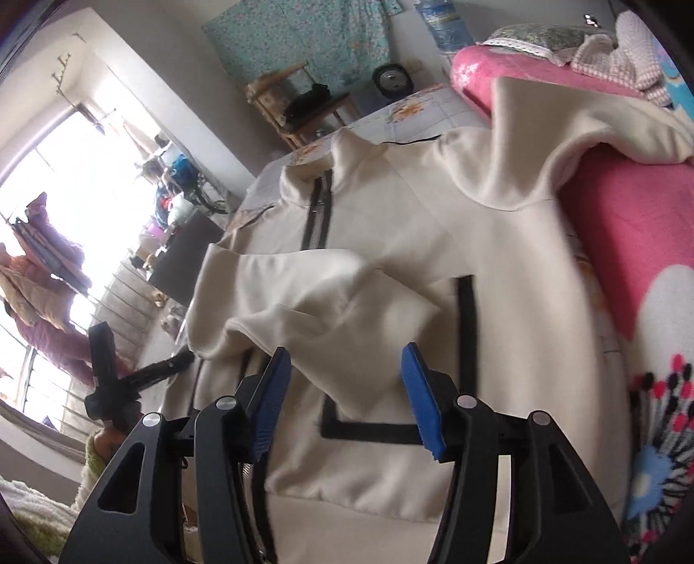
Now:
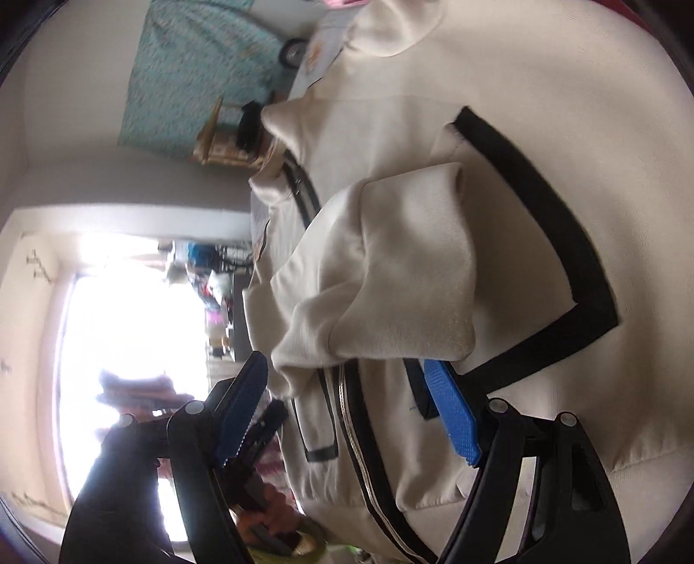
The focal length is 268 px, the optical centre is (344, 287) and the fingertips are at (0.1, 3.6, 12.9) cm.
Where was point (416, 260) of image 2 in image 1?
[373, 346]
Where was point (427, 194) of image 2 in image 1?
[407, 315]
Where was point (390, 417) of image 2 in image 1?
[294, 422]
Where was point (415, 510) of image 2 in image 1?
[279, 495]
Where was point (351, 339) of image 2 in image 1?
[304, 359]
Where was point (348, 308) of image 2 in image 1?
[314, 339]
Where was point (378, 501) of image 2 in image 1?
[252, 475]
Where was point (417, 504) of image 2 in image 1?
[283, 491]
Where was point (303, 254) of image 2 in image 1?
[289, 264]
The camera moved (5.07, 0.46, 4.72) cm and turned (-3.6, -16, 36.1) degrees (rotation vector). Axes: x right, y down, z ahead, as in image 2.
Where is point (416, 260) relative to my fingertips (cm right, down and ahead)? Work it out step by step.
In image 1: (373, 346)
Lens distortion: small
With the camera's turn undone = (373, 346) rotated by (3.6, 16, -36.1) degrees = (475, 279)
Shift in x = 475 - 416 = 59 px
Pixels from centre = 475 - 344 = 131 px
Depth = (focal length * move right - pixels from centre * move ahead) / shift = (268 * 5.07 - 131 * 4.72) / 59 = (1358.76 - 618.32) / 59 = 740.44 / 59 = 12.5 cm
Right of the camera = (x - centre x) * depth / focal length = (416 - 344) * 12.5 / 268 = 3.4 cm
Down from the camera = (y - centre y) * depth / focal length = (260 - 287) * 12.5 / 268 = -1.3 cm
From the fingertips = (right, down, depth) - fingertips = (3.4, -1.3, 12.5) - (0.1, 3.6, 12.9) = (3.3, -4.9, -0.4) cm
Between the fingers? no
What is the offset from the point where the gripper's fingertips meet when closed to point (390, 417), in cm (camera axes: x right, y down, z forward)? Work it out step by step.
In image 1: (294, 422)
Lens distortion: significant, but it mostly cancels in the depth
With the camera's turn undone = (294, 422) rotated by (3.6, 16, -36.1) degrees = (449, 387)
Shift in x = 449 - 390 = 59 px
Pixels from centre = 449 - 344 = 105 px
Depth = (focal length * move right - pixels from centre * move ahead) / shift = (268 * 5.07 - 105 * 4.72) / 59 = (1358.76 - 495.6) / 59 = 863.16 / 59 = 14.6 cm
Right of the camera: about 2.8 cm
Down from the camera: about 7.8 cm
From the fingertips = (right, down, depth) - fingertips = (2.8, 7.8, 14.6) - (0.1, 3.6, 12.9) = (2.7, 4.2, 1.7) cm
Between the fingers? no
